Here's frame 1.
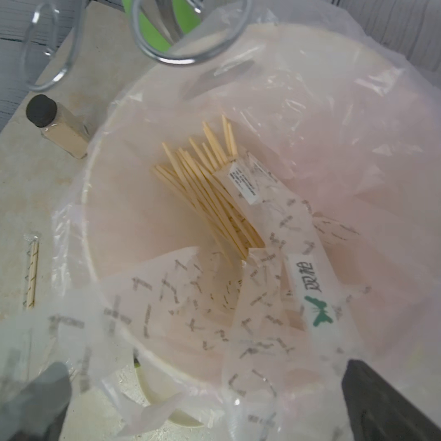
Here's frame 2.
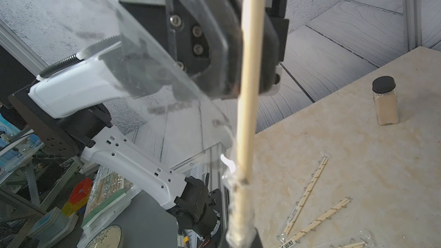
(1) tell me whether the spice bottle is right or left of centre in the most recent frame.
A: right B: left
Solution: A
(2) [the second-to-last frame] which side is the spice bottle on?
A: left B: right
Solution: A
